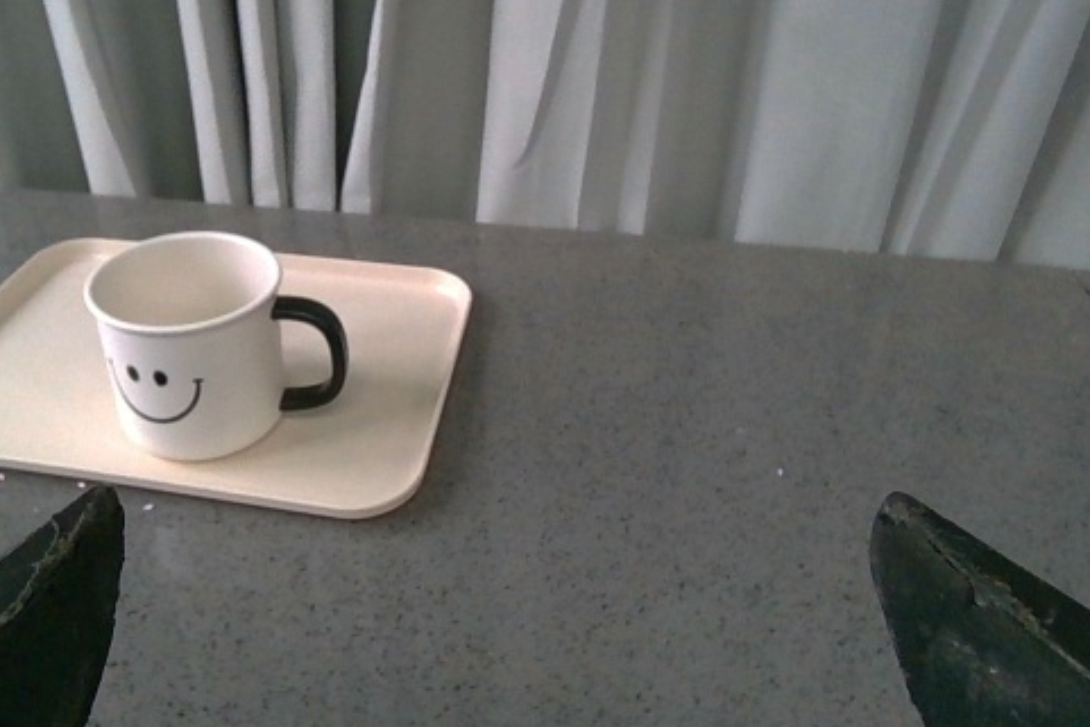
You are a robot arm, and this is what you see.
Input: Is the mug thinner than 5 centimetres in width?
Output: Nope.
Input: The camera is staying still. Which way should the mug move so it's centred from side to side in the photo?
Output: Right.
